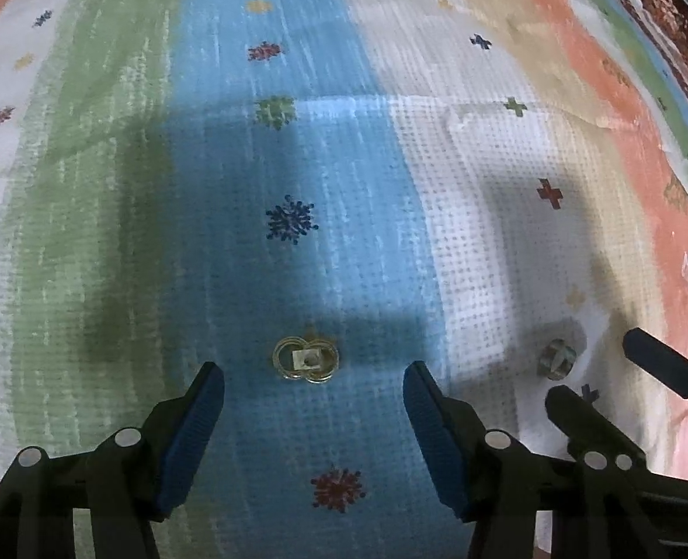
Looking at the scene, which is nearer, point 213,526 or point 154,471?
point 154,471

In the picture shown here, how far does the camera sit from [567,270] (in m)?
0.17

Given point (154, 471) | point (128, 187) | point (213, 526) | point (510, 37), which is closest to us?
point (154, 471)

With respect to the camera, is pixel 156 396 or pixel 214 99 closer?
pixel 156 396

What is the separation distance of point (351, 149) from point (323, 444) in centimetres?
13.1

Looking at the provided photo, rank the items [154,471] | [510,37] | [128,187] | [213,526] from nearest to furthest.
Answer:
1. [154,471]
2. [213,526]
3. [128,187]
4. [510,37]

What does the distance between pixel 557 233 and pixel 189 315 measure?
0.606 ft

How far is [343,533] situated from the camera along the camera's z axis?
0.12 m

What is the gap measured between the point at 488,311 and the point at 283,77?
156mm

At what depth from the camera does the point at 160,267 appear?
0.448ft

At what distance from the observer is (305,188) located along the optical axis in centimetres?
15.5

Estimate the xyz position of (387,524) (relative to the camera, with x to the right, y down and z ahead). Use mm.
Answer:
(21, 105, 128)

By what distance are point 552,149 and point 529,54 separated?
100mm

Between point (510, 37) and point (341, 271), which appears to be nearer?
point (341, 271)

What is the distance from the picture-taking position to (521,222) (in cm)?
16.5

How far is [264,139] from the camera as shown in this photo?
157 mm

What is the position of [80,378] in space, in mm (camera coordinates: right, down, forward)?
(-109, 42, 117)

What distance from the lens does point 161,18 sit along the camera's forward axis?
169 millimetres

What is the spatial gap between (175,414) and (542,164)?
0.21 meters

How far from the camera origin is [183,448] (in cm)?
7.6

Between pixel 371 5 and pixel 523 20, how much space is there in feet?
0.49

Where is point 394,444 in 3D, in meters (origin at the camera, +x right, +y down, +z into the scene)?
(0.022, 0.068, 0.137)

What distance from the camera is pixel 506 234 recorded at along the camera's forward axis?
162mm
